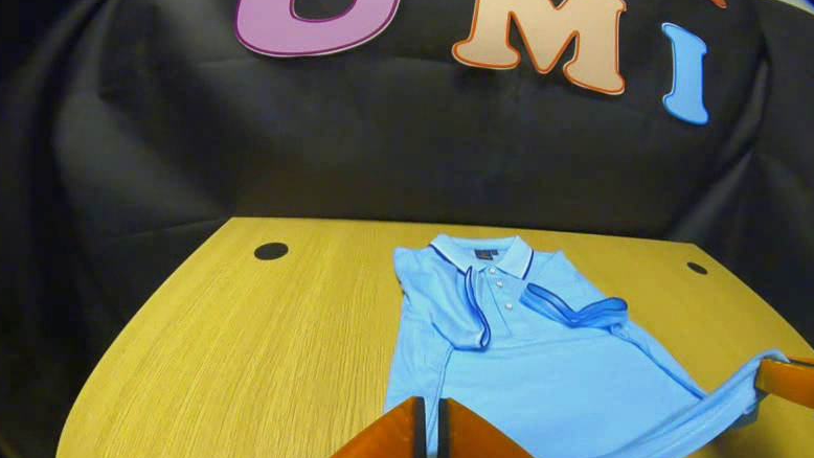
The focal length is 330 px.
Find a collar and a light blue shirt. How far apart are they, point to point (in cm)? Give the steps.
Collar: pixel (514, 258), depth ≈ 47.6 cm
Light blue shirt: pixel (518, 344), depth ≈ 33.3 cm
Difference across the image ≈ 11.1 cm
Depth difference = 47.6 - 33.3 = 14.3 cm
Straight-line distance = √(difference across the image² + depth difference²) = √(11.1² + 14.3²) = 18.1 cm
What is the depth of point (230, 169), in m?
0.477
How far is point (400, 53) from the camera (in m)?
0.409
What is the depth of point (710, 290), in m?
0.474
